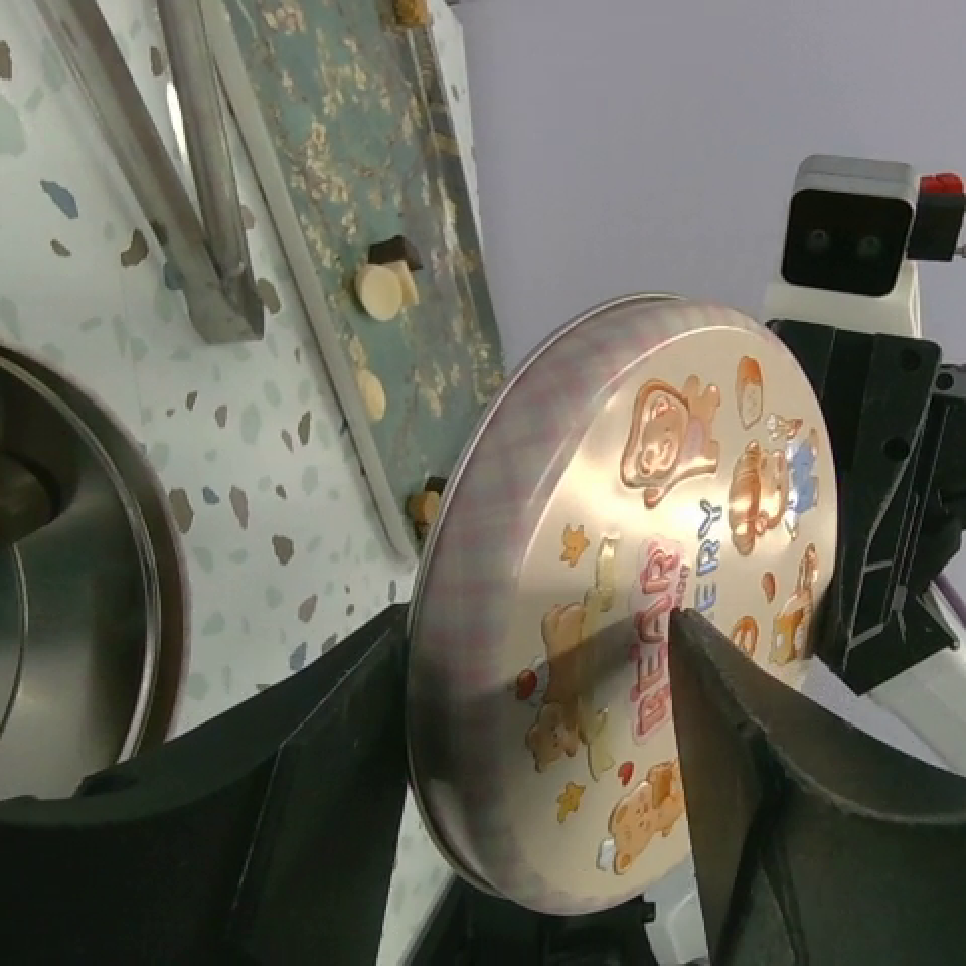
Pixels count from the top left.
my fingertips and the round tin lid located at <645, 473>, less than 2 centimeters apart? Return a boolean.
False
